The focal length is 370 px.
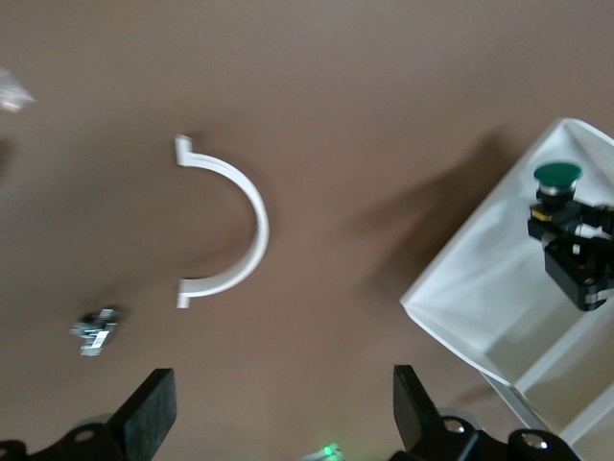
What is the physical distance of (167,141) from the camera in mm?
369

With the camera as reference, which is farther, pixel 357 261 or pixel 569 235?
pixel 357 261

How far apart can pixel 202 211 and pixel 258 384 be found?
0.273 m

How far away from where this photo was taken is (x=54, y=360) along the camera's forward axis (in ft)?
1.452

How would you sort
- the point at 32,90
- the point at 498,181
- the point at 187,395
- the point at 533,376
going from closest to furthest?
the point at 32,90
the point at 533,376
the point at 498,181
the point at 187,395

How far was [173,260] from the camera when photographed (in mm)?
423

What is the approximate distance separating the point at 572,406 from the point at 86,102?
564 mm

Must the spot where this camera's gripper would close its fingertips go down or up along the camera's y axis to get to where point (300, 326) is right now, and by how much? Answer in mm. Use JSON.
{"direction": "down", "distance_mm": 61}

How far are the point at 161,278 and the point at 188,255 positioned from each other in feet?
0.137

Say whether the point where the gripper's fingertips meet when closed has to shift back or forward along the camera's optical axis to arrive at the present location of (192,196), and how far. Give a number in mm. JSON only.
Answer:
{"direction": "forward", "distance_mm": 233}

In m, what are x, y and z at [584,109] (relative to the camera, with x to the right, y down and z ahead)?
(0.340, -0.156, 0.456)

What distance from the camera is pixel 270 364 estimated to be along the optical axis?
520 millimetres

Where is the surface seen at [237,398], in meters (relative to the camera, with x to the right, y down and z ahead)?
(-0.105, 0.235, 0.533)

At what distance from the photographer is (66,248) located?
0.391 meters

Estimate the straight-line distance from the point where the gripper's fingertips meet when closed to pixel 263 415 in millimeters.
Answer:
451

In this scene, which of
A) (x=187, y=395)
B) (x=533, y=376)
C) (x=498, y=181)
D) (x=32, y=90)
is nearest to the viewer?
(x=32, y=90)

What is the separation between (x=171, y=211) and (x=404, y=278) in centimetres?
30.9

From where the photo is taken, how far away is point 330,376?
55.6 cm

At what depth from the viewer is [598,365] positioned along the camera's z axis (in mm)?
395

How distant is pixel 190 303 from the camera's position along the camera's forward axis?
45.2 centimetres

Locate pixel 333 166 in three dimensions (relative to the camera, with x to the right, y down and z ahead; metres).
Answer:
(0.026, -0.076, 0.418)

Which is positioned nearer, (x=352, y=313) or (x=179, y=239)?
(x=179, y=239)

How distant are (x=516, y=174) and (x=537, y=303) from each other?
6.98 inches

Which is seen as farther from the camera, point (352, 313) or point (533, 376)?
point (352, 313)

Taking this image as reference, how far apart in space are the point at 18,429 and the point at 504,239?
0.655 meters

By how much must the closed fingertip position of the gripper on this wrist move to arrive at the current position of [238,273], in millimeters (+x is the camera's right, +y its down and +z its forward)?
(-74, -17, 272)

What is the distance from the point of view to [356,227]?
1.500 ft
